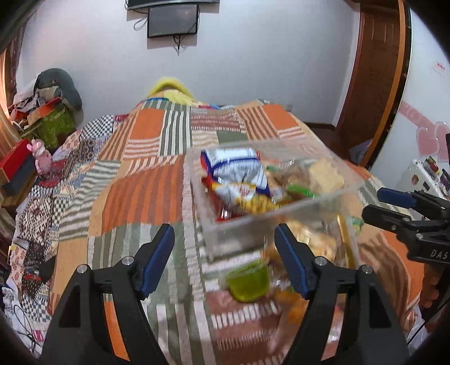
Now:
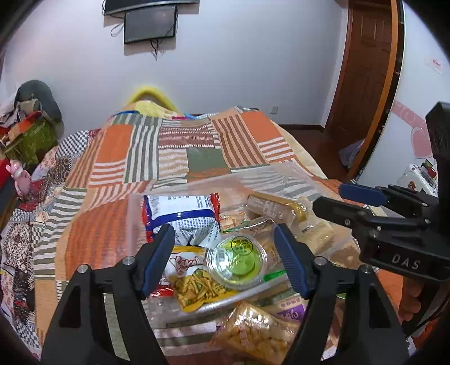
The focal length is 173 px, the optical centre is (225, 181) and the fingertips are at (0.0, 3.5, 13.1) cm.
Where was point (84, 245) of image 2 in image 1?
[124, 203]
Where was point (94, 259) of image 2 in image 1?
[137, 212]
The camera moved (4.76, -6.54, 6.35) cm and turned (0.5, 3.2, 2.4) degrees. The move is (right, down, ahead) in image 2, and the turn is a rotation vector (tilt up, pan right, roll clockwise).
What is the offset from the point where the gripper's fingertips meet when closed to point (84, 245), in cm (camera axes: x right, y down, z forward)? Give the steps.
Same point in image 1: (124, 203)
Lens distortion: too large to triangulate
Depth by eye ≈ 20.2 cm
Right of the camera ≈ -23.7 cm
Down from the camera ≈ 10.8 cm
From the fingertips = (right, down, depth) − fingertips = (-23.7, 10.8, 20.2) − (0.0, 3.5, 13.1) = (-23.7, 7.3, 7.1) cm
Would the fingertips close on that exact spot? no
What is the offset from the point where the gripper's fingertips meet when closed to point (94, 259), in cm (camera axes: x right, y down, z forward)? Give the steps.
Same point in image 1: (137, 212)
Lens distortion: too large to triangulate
Depth by eye ≈ 18.8 cm
Right of the camera ≈ -20.3 cm
Down from the camera ≈ 12.0 cm
From the fingertips = (right, down, depth) − fingertips = (-20.3, 12.0, 18.8) − (0.0, 3.5, 13.1) = (-20.3, 8.5, 5.7) cm
Would the fingertips close on that exact spot? no
